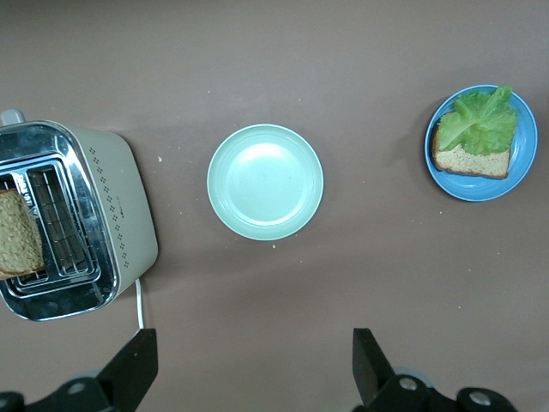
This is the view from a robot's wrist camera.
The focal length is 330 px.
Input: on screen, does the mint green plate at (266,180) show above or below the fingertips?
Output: The mint green plate at (266,180) appears above the fingertips in the camera image.
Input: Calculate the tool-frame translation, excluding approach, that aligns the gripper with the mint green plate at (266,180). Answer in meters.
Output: It's 0.010 meters left and 0.076 meters up in the gripper's frame.
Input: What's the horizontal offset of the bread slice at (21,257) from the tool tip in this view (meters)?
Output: My estimate is 0.306 meters left.
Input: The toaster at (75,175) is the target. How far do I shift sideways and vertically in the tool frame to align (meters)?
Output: The sideways and vertical offset from the gripper's axis to the toaster at (75,175) is 0.238 meters left and 0.083 meters up.
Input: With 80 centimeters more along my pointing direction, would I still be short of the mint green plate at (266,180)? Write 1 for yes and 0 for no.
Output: 0
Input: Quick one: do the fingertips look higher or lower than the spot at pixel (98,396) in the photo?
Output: In the photo, the fingertips appear higher than the spot at pixel (98,396).
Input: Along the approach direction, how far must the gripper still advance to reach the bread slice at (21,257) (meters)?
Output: 0.242 meters more.
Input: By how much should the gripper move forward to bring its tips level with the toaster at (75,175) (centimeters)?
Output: Estimated 24.8 centimeters.
